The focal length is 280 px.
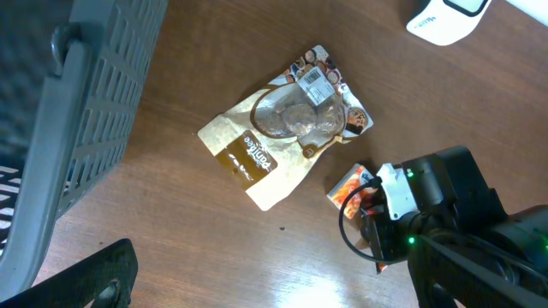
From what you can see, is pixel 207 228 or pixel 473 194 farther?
pixel 207 228

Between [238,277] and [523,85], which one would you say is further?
[523,85]

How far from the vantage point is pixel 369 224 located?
0.399m

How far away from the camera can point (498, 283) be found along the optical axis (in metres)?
0.066

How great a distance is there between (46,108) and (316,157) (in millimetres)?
335

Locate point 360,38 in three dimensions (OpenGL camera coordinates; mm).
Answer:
(139, 191, -452)

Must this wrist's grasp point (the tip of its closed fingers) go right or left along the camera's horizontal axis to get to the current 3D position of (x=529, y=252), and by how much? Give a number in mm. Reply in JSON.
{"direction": "right", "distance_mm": 193}

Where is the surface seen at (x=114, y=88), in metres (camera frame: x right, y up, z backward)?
(-0.135, 0.055, -0.230)

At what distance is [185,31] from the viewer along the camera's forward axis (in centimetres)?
39.8

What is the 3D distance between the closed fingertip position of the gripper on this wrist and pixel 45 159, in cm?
13.7

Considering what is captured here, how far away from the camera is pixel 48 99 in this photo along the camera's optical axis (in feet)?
0.477

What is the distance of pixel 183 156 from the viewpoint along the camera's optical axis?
0.412 m

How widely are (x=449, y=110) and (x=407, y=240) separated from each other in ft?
0.915

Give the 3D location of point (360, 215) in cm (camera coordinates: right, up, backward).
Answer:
(14.3, -10.2, -47.0)

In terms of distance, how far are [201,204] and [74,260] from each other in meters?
0.195

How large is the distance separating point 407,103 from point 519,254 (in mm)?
319

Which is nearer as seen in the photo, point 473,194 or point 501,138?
point 473,194

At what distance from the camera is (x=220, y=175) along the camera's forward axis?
0.426 m

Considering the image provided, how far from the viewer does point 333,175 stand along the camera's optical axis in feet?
1.518

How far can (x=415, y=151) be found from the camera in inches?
19.32

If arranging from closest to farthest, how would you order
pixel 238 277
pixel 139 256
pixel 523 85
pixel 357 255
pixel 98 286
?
pixel 98 286, pixel 139 256, pixel 238 277, pixel 357 255, pixel 523 85

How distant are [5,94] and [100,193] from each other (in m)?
0.168

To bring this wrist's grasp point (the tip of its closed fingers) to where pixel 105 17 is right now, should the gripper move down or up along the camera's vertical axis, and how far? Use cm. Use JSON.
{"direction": "up", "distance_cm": 11.4}

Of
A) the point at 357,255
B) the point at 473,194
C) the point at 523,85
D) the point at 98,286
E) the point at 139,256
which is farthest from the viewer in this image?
the point at 523,85

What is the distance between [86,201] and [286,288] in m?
0.336

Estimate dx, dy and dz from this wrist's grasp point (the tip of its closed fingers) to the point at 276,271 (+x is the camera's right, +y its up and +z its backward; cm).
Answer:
(0.2, -15.9, -36.2)

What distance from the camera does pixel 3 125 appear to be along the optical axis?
354 millimetres
